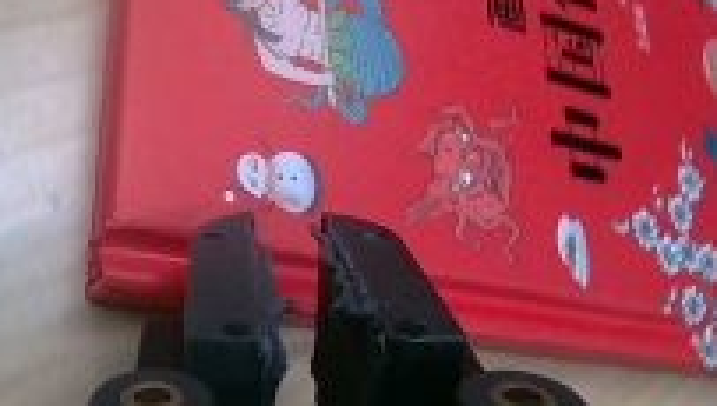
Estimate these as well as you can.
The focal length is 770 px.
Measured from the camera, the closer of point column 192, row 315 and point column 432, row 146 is point column 192, row 315.
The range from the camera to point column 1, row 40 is 11.0 centimetres.
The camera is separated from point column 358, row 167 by 11.2 centimetres.
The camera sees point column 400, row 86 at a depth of 12.4 centimetres.
